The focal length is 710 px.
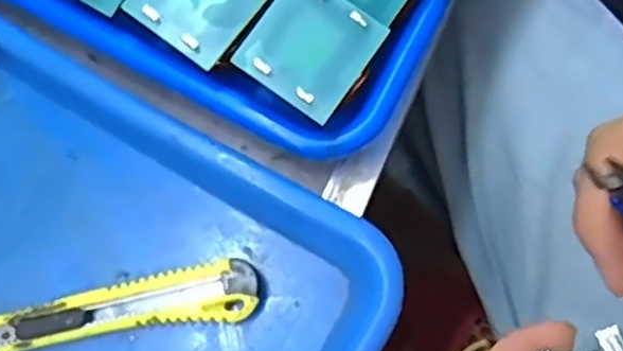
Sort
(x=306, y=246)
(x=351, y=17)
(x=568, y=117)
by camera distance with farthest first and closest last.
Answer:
(x=568, y=117)
(x=306, y=246)
(x=351, y=17)

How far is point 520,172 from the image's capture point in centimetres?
41.8

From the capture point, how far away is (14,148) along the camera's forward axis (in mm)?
331

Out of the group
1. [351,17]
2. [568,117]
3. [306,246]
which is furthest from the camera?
[568,117]

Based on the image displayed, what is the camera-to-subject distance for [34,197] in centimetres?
32.6

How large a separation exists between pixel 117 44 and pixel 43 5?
3.9 cm

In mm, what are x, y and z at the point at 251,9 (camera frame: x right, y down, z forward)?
(-25, -68, 288)

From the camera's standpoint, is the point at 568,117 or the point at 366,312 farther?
the point at 568,117

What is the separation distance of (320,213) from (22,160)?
142mm

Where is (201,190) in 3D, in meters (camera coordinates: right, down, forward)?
(-0.048, 0.006, 0.318)

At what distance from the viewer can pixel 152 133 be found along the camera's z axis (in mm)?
302

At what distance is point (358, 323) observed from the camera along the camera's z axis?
0.911 ft

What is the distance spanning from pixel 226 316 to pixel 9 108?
5.63 inches

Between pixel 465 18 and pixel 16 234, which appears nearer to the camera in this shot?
pixel 16 234

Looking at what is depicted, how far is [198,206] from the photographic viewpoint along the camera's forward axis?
0.317 metres

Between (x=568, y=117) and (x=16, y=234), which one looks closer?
(x=16, y=234)

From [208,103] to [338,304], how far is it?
10.1 centimetres

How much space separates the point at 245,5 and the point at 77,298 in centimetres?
13.9

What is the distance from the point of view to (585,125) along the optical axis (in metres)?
0.398

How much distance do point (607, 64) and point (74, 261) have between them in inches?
11.99

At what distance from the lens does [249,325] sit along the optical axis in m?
0.304

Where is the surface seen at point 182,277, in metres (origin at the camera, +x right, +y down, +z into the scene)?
(-0.053, 0.042, 0.300)

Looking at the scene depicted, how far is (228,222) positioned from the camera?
0.314 metres
